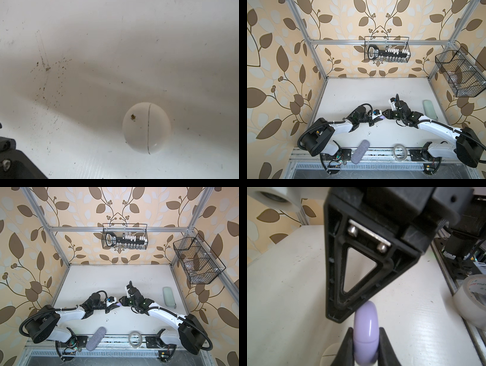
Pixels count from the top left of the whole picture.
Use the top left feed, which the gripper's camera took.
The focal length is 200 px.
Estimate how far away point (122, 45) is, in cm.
25.2
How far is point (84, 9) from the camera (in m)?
0.30
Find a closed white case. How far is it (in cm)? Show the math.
Pixel: (146, 128)
Edges: (137, 151), (155, 104)
Span in pixels = sqrt((155 - 137)^2 + (151 - 104)^2) = 50 px
True span ≈ 4.8 cm
Depth = focal length * true span / span in pixels = 200 * 4.8 / 50 = 19.2 cm
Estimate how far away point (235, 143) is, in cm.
16.8
